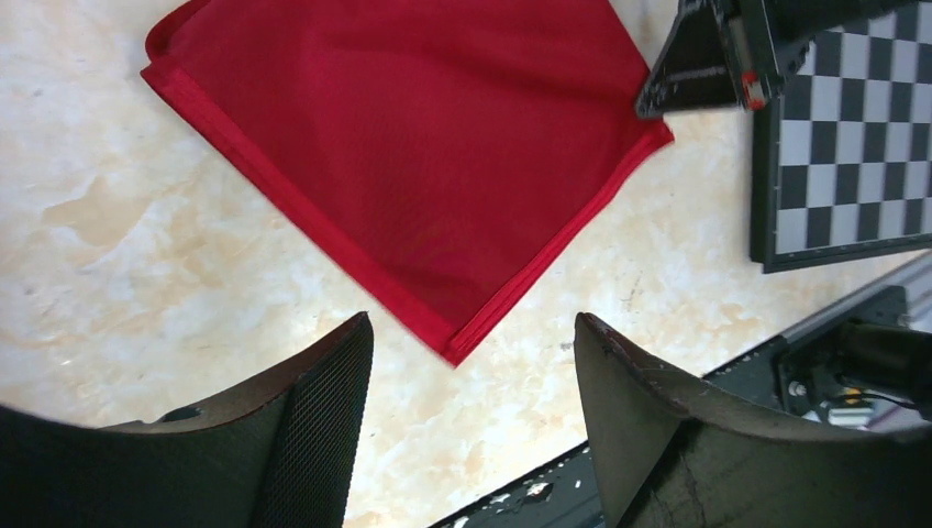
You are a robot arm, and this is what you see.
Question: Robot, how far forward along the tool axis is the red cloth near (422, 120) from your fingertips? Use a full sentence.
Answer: Moving straight along its axis, the tool tip reaches the level of the red cloth near (422, 120) after 164 mm.

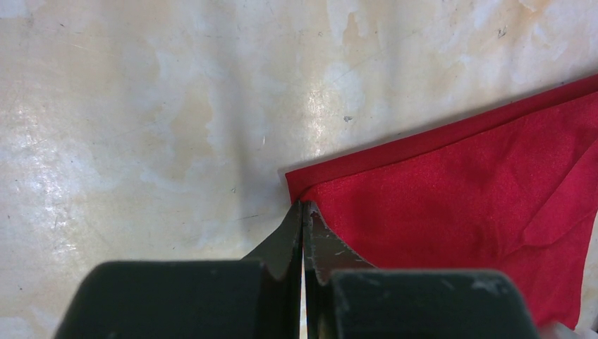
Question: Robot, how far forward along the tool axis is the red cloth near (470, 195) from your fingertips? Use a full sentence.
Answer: Moving straight along its axis, the tool tip reaches the level of the red cloth near (470, 195) after 27 mm.

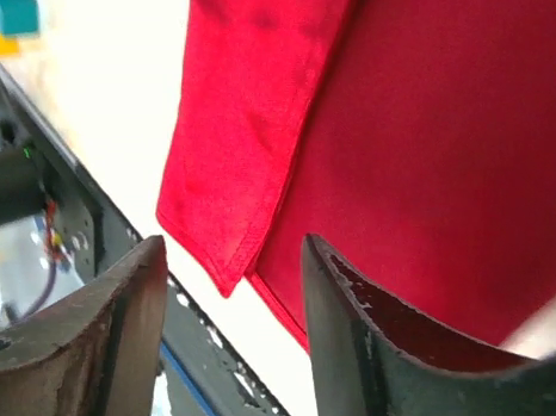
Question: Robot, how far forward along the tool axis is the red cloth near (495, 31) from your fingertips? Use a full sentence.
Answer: Moving straight along its axis, the tool tip reaches the level of the red cloth near (495, 31) after 23 mm.

